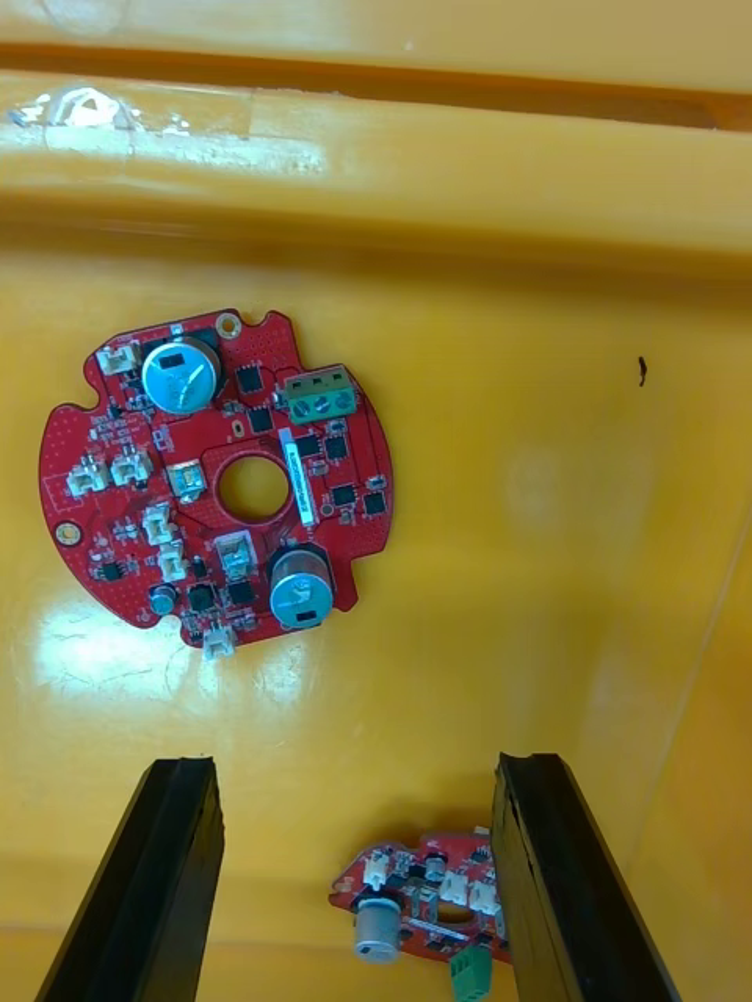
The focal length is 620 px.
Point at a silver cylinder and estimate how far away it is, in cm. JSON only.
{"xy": [376, 927], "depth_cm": 21.2}
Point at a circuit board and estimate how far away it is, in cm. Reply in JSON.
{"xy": [133, 498], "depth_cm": 16.5}
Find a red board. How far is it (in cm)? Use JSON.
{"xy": [108, 526], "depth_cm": 16.9}
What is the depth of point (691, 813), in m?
0.192
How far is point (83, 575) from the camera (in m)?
0.175
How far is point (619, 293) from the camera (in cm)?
15.2
